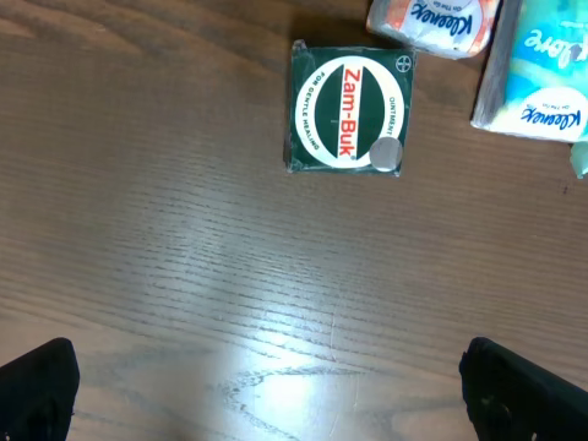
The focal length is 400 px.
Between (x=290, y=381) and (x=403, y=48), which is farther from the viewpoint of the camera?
(x=290, y=381)

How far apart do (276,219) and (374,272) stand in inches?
2.78

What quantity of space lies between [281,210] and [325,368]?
0.379ft

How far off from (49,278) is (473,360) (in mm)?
255

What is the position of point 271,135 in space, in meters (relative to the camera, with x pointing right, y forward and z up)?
(-0.014, 0.229, 0.049)

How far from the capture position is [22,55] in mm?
211

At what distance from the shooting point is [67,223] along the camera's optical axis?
0.783ft

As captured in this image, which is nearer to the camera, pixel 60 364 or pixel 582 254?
pixel 60 364

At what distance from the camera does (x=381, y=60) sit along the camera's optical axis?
7.81 inches

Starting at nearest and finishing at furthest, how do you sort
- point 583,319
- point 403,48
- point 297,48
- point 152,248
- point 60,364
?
point 60,364
point 297,48
point 403,48
point 152,248
point 583,319

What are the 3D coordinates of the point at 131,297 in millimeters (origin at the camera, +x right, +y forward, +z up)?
(-107, 254, -50)

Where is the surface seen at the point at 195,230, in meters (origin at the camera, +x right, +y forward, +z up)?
(-0.061, 0.243, -0.006)

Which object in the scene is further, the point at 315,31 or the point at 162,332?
the point at 162,332

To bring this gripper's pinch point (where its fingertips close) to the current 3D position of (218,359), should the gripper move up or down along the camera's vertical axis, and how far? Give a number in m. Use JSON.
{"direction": "down", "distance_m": 0.061}

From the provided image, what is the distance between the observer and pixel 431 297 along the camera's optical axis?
0.261 meters

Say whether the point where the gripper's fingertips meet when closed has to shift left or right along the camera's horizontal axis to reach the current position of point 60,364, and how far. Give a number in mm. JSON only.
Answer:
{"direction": "left", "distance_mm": 46}

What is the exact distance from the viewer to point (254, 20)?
0.695ft

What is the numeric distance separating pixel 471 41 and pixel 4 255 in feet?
0.970

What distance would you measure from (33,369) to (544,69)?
23.0 centimetres

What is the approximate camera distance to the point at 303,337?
26.6cm

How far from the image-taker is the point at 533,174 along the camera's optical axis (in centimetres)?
24.2

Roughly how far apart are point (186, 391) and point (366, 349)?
129 millimetres

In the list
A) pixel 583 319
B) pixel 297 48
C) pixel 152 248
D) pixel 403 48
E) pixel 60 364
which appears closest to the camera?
pixel 60 364

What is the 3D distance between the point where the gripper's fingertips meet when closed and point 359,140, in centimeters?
14.2

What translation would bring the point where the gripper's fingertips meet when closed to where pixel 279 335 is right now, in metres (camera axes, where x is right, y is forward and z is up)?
(-0.002, 0.170, -0.042)

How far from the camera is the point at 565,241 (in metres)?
0.254

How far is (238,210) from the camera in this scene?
24.0 centimetres
